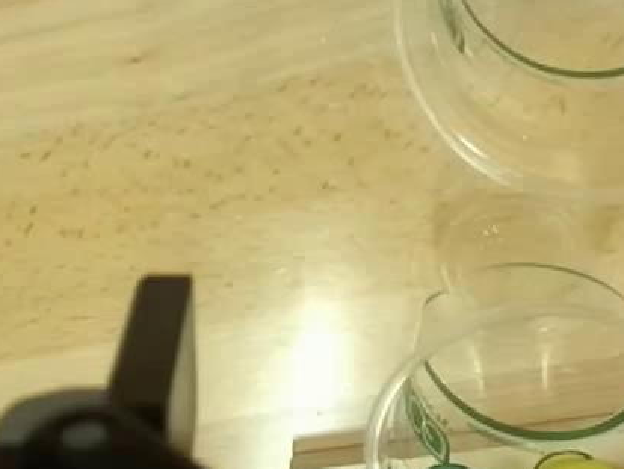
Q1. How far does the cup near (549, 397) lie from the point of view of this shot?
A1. Around 40.7 cm.

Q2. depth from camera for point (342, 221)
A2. The camera is 38.2 cm from point (342, 221).

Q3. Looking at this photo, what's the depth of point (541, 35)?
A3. I'd estimate 34.8 cm.

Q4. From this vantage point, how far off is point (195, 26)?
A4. About 35.5 cm.

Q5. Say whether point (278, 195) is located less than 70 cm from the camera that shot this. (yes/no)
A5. yes

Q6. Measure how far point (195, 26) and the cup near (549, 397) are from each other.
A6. 18.4 cm

